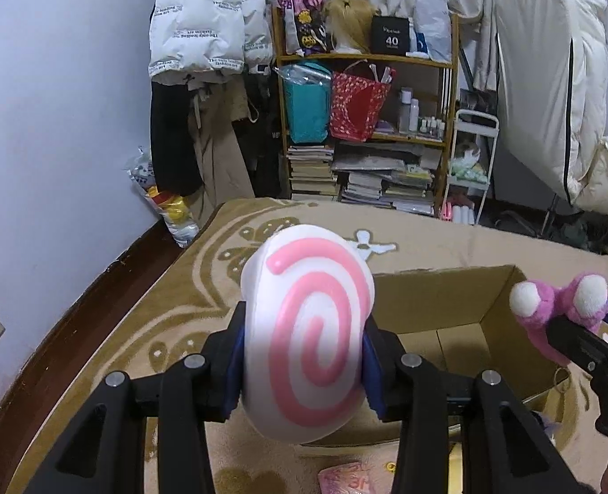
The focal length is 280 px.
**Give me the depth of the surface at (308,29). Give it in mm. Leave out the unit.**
788

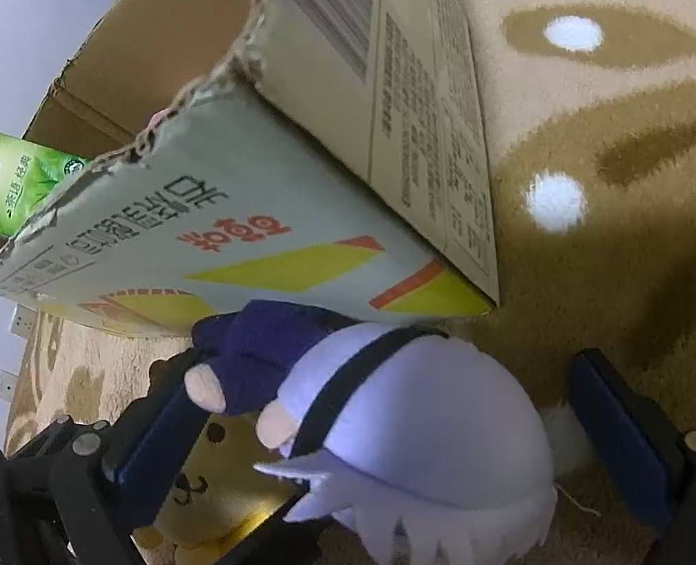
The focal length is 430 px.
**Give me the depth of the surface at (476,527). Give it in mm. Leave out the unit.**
72

